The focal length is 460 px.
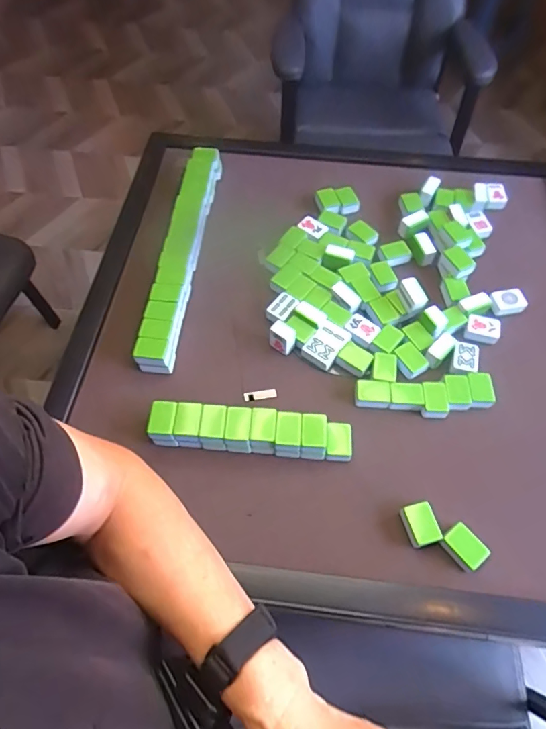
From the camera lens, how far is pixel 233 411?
683 millimetres

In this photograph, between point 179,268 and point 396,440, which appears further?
point 179,268

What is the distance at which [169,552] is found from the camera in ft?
1.191

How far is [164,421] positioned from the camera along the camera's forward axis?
0.668 meters

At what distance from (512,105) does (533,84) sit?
0.117 metres

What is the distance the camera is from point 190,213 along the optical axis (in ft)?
2.811

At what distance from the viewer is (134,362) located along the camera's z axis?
755 mm

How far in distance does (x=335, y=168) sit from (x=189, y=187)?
1.053 feet

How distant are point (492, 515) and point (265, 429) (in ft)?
1.115

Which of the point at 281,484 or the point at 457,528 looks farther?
the point at 281,484

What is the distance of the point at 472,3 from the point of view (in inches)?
81.55

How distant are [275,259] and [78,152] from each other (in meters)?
1.570

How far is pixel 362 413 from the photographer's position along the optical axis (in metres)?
0.729

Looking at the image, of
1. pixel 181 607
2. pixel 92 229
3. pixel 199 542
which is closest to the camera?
pixel 181 607

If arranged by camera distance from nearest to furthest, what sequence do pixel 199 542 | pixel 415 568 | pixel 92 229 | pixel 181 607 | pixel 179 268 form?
pixel 181 607, pixel 199 542, pixel 415 568, pixel 179 268, pixel 92 229

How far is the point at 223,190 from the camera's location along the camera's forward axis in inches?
38.63

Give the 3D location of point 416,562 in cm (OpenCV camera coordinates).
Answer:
(19.4, 26.7, 62.8)

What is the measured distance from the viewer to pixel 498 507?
658 millimetres

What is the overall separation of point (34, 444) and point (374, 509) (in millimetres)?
508

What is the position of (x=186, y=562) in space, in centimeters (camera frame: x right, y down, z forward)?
(-6.8, 15.5, 36.4)

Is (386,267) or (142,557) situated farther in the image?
(386,267)

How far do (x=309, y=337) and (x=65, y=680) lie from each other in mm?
598

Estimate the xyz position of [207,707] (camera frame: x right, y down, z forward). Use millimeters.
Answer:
(-46, 244, 330)
